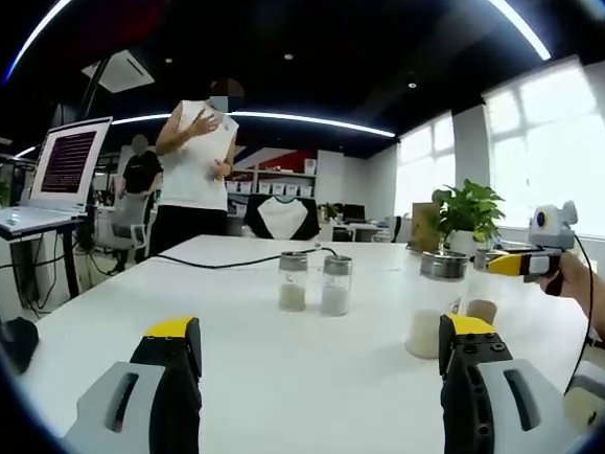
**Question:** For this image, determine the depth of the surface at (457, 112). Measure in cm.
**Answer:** 230.7 cm

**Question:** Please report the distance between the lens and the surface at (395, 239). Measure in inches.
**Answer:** 76.2 in

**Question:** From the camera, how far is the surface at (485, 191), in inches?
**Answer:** 27.4 in

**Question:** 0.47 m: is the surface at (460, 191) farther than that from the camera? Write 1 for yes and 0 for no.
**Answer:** 1

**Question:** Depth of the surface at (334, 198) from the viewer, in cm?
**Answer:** 513.0 cm

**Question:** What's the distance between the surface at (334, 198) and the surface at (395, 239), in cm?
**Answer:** 329.3 cm

